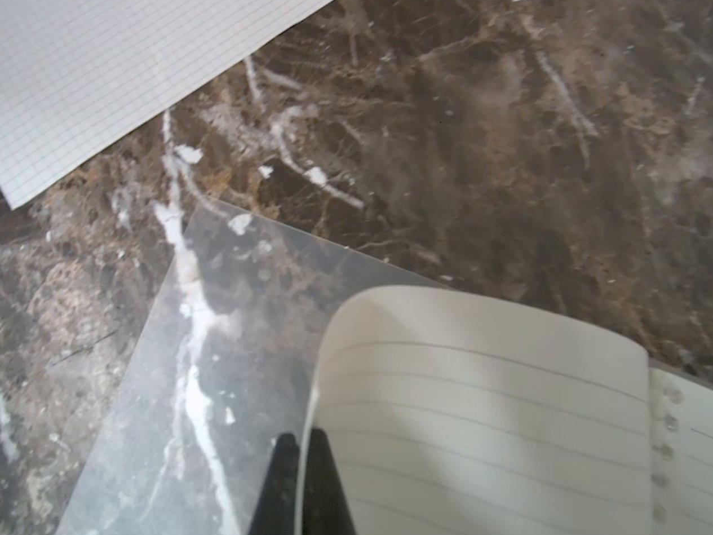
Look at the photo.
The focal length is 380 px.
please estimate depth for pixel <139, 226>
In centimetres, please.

14.8

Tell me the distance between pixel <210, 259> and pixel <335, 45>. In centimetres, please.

11.5

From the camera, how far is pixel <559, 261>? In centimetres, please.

17.7

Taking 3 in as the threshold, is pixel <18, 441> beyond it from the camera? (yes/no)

Yes

